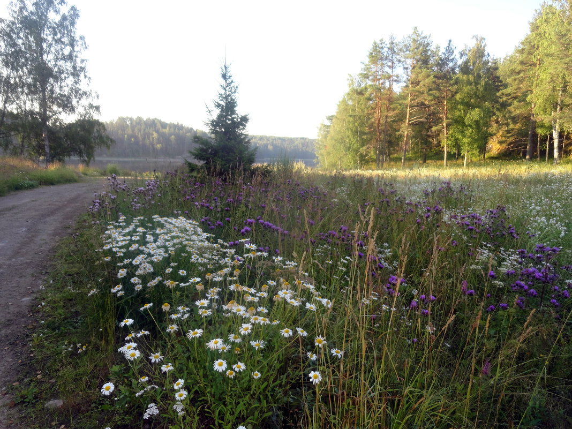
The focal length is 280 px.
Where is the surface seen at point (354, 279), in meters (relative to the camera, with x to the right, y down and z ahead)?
(0.75, 0.71, 3.08)

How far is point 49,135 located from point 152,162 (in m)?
6.29

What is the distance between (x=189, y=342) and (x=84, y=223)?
17.0ft

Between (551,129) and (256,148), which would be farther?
(551,129)

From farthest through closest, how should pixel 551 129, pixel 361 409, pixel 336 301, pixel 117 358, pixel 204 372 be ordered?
pixel 551 129
pixel 336 301
pixel 117 358
pixel 204 372
pixel 361 409

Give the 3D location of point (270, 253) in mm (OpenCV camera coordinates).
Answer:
(-201, 491, 3604)

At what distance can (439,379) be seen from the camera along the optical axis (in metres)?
2.01

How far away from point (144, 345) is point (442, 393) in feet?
7.18

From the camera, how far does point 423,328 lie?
2.36 metres

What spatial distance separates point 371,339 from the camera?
2.16 meters

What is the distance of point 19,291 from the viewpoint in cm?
313

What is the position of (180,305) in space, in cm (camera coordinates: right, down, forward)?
(-80, 70, 216)

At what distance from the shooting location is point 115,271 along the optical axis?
9.68 feet

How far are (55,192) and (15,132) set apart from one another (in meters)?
11.6

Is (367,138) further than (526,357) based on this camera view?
Yes

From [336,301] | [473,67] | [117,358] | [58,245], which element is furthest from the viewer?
[473,67]

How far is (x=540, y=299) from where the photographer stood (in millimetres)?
2600

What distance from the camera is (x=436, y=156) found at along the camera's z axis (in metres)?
42.0

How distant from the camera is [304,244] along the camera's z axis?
360cm

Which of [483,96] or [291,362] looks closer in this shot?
[291,362]

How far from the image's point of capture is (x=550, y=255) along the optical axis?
299 cm

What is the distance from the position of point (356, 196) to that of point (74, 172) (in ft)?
52.3

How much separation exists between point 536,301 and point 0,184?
1339 centimetres
